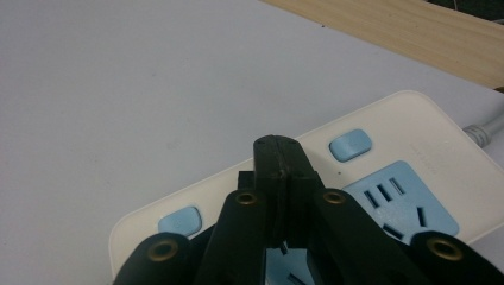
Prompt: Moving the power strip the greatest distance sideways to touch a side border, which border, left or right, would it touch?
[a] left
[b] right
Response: a

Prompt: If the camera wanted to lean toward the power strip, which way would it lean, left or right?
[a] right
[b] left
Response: a

